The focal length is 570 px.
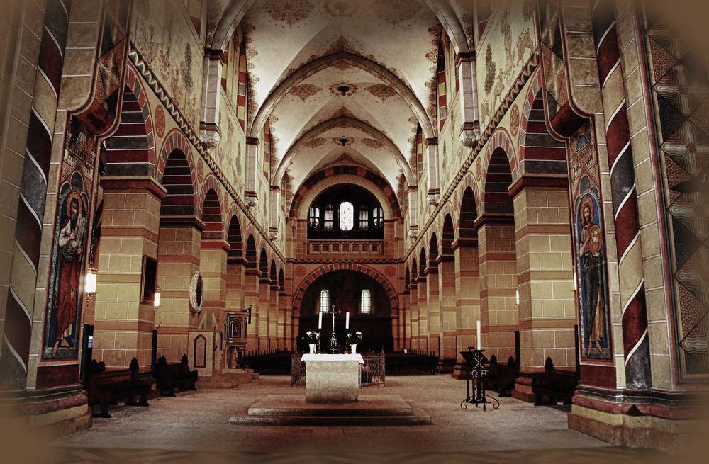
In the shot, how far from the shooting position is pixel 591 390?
5.70 m

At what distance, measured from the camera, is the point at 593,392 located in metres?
5.65

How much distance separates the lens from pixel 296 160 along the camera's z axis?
25.6 meters

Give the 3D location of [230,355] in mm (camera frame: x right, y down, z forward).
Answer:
(-2930, 2938, 13469)

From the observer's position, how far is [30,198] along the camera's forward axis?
536 cm

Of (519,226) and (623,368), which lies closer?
(623,368)

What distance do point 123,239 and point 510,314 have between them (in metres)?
7.46

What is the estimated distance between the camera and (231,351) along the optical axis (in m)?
13.5

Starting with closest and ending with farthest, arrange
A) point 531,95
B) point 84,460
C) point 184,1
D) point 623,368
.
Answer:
1. point 84,460
2. point 623,368
3. point 531,95
4. point 184,1

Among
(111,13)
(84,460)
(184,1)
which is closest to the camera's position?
(84,460)

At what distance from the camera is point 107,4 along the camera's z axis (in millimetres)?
6312

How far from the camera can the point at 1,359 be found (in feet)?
16.3

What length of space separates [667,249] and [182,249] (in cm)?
896

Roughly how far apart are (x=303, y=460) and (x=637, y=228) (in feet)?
11.9

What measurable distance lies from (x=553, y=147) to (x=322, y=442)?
6121mm

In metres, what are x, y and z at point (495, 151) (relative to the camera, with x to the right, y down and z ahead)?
(2.68, -1.53, 10.84)

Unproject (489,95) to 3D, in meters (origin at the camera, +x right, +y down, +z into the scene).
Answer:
(2.70, -2.72, 11.38)

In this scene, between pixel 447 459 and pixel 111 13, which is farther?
pixel 111 13

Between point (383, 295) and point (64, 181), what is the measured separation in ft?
79.1

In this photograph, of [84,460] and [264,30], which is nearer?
[84,460]

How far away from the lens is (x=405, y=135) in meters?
21.5

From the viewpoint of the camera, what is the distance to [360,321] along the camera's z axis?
2873 cm

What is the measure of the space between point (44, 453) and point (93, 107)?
3429 millimetres
